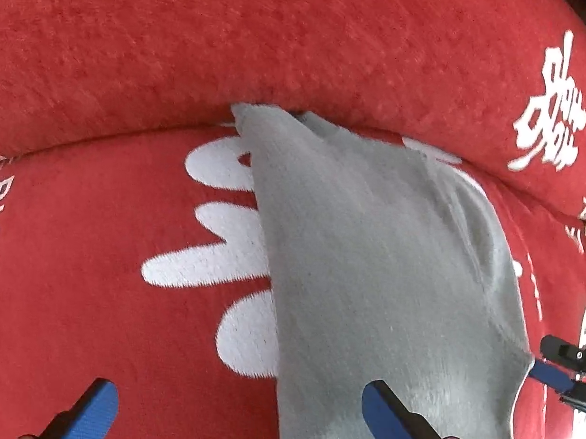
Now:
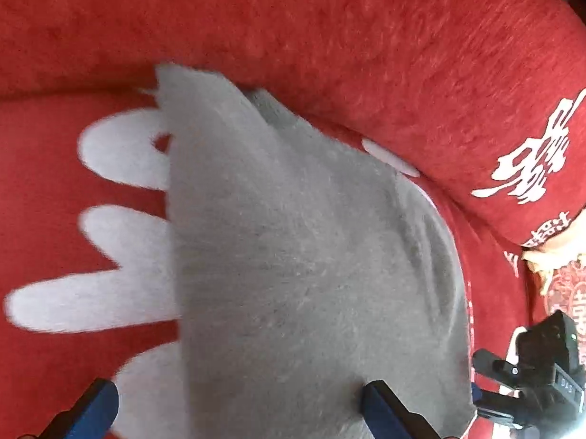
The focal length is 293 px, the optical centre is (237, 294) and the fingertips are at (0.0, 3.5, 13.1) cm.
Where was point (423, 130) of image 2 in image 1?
[439, 116]
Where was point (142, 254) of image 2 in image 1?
[240, 232]
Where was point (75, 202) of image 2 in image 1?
[186, 202]
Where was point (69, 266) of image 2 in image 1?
[186, 242]
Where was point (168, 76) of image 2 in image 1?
[240, 111]
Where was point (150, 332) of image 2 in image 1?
[250, 283]
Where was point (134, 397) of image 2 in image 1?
[236, 333]
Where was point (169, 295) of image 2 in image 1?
[262, 259]
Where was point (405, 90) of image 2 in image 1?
[409, 87]
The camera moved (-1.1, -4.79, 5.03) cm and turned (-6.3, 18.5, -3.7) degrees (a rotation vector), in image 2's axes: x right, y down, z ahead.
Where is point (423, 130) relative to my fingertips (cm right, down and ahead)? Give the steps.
In image 1: (439, 116)
Lens distortion: too large to triangulate
Depth ≈ 16.0 cm
Right of the camera ≈ 13.9 cm
Down from the camera ≈ -12.2 cm
From the fingertips = (right, down, depth) − fingertips = (13.9, -12.2, 16.0) − (0.0, 3.5, 13.1) = (13.9, -15.7, 2.9) cm
If I closed now, would that point be between the fingertips? no
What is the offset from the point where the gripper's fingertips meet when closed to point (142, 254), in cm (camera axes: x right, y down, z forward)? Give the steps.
In image 1: (240, 232)
Lens distortion: small
Corrected for the turn = (240, 232) rotated by (6.3, -18.5, 3.7) degrees = (146, 190)
Parallax in y = 190 − 254 = -64 px
Pixels from centre = 190 − 294 = -104 px
Depth = (focal length × move down − pixels from centre × move ahead) ÷ parallax = (293 × (-4.79) − (-104) × 5.03) ÷ (-64) = (-1403.47 − (-523.12)) ÷ (-64) = -880.35 ÷ (-64) = 13.8 cm
Right of the camera ≈ -4.6 cm
Down from the camera ≈ -2.0 cm
From the fingertips = (right, down, depth) − fingertips = (-4.6, -2.0, 13.8) − (0.0, 3.5, 13.1) = (-4.6, -5.5, 0.7) cm
If I closed now, would that point be between the fingertips? no
